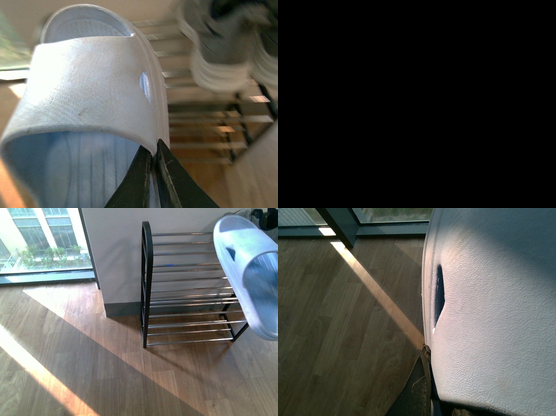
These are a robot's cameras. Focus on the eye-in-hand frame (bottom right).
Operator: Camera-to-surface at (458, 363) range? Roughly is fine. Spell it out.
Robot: Sixty-three millimetres
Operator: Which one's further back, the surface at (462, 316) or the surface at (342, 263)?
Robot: The surface at (342, 263)
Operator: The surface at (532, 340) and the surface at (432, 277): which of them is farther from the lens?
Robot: The surface at (432, 277)
